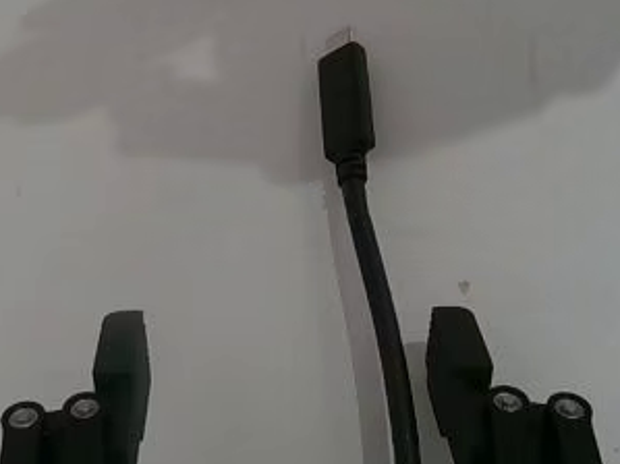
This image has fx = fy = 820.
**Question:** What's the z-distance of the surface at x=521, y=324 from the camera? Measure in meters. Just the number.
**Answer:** 0.182

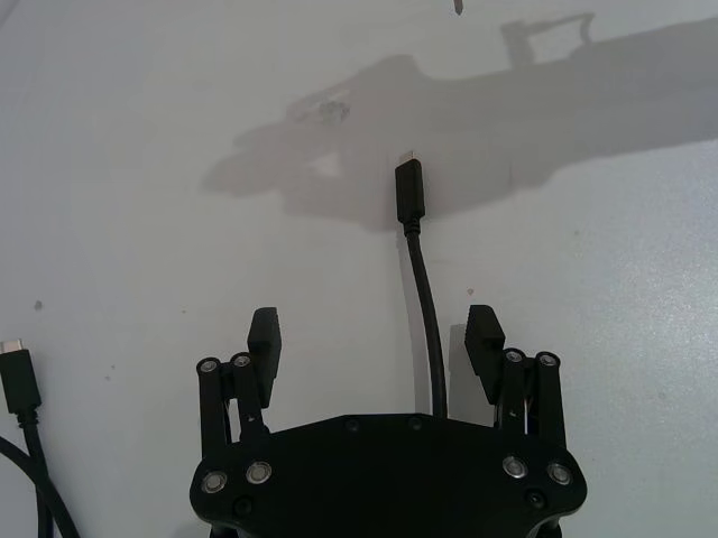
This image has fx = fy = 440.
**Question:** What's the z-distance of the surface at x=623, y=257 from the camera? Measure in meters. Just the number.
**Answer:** 0.189

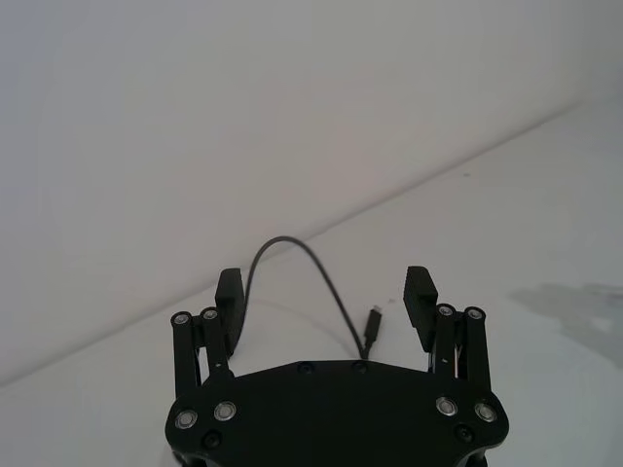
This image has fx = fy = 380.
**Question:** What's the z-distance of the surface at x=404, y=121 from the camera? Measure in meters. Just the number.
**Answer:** 0.504

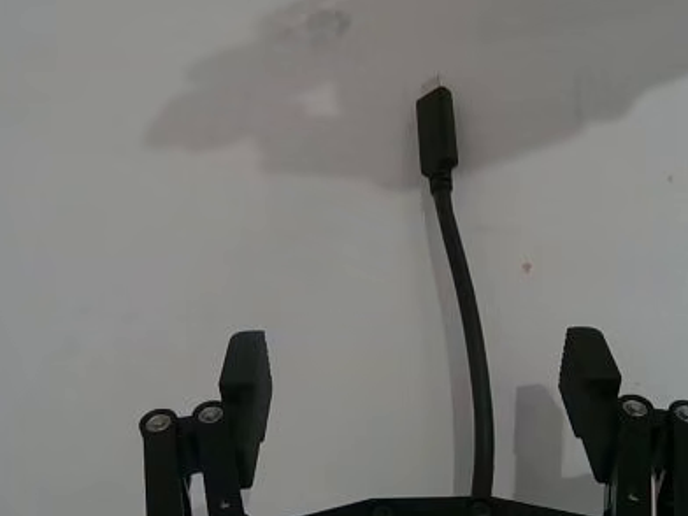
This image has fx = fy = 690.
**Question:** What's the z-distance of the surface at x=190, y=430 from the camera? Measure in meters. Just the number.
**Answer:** 0.144

